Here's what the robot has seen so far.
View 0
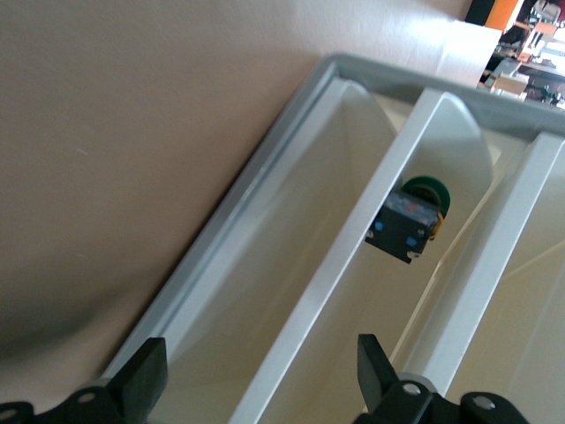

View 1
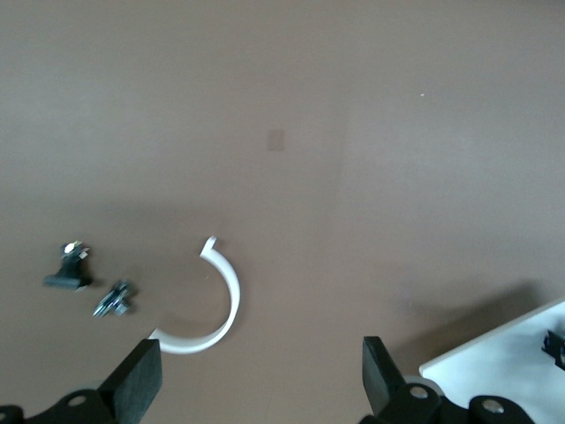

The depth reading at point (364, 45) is 46.9 cm.
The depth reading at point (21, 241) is 50.1 cm.
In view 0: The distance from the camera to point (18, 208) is 12.1 cm.
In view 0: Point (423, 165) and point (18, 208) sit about 21.5 cm from each other.
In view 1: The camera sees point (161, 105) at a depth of 47.8 cm.
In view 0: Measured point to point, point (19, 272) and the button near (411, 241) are 19.5 cm apart.
